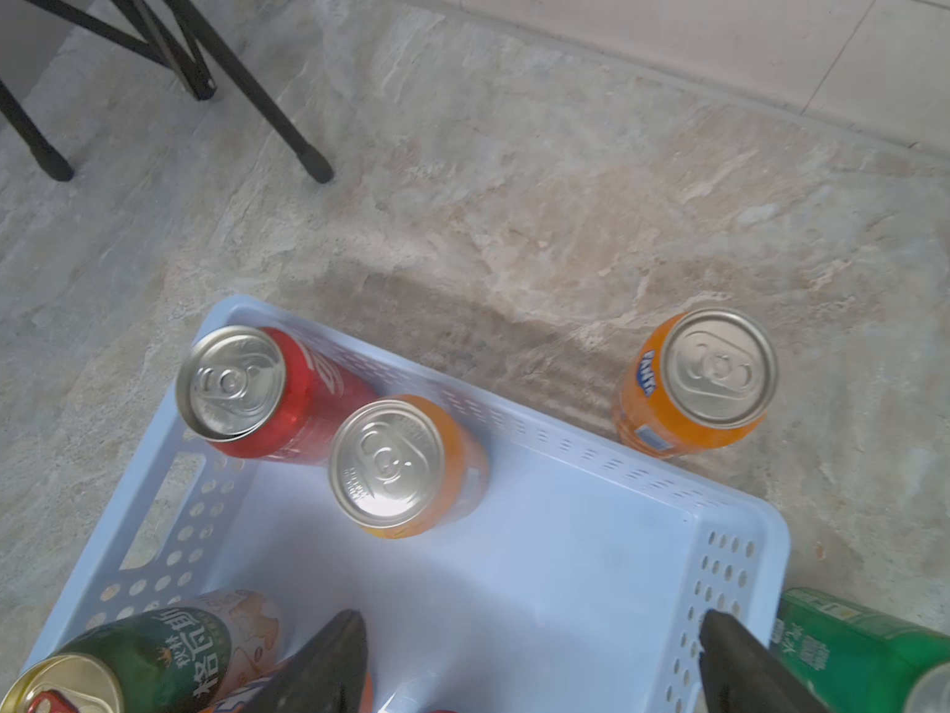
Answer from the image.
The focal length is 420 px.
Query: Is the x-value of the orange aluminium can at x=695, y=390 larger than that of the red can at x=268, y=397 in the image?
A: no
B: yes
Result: B
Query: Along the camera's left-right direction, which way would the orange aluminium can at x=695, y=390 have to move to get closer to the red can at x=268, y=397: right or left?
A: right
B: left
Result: B
